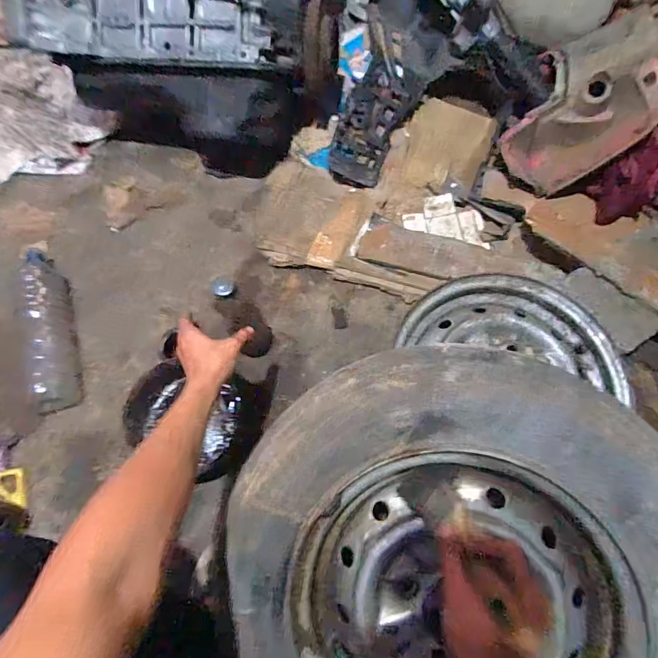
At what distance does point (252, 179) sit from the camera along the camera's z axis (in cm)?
94.3

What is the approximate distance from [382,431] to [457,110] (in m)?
0.805

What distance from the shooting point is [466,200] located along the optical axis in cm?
88.4

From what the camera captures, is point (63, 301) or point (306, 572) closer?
point (306, 572)

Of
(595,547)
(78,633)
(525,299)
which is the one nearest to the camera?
(78,633)

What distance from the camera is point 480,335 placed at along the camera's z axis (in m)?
0.664

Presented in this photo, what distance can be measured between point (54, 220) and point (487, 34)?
994 mm

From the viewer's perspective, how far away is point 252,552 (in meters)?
0.474

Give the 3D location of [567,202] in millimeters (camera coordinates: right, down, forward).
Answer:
(462, -244, 810)

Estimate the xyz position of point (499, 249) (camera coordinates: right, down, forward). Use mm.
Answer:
(340, -159, 837)

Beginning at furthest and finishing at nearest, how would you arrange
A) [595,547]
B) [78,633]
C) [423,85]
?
[423,85], [595,547], [78,633]

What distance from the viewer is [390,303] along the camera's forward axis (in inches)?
32.86

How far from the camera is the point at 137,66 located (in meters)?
0.808

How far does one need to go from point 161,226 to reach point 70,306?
244mm

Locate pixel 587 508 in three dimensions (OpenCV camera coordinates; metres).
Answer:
(0.259, 0.180, 0.419)

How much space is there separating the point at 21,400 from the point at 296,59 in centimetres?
78.8

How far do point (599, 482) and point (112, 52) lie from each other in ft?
3.298

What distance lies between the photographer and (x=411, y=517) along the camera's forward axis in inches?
18.03

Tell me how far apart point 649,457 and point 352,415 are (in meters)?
0.290

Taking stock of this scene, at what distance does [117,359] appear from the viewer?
79.5 centimetres

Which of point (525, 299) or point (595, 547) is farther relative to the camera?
point (525, 299)

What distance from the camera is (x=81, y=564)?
280mm

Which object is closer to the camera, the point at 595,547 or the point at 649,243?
the point at 595,547
